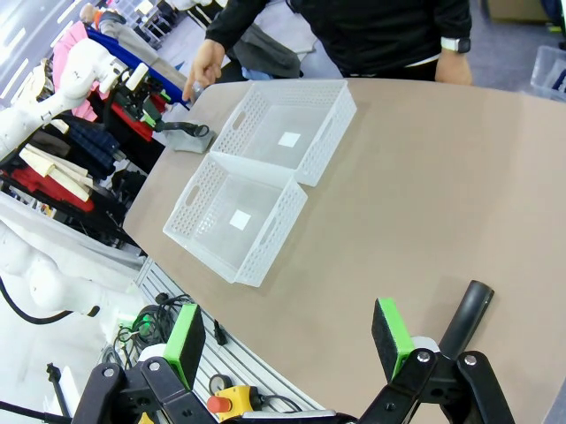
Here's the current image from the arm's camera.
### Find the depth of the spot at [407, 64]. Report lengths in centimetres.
66.5cm.

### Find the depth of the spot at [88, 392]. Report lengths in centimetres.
7.7cm.

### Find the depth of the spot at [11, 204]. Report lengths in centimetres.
154.6cm.

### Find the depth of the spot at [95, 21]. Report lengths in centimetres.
237.1cm.

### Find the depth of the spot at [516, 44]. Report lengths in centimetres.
136.7cm.

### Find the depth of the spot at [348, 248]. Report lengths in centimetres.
50.6cm.

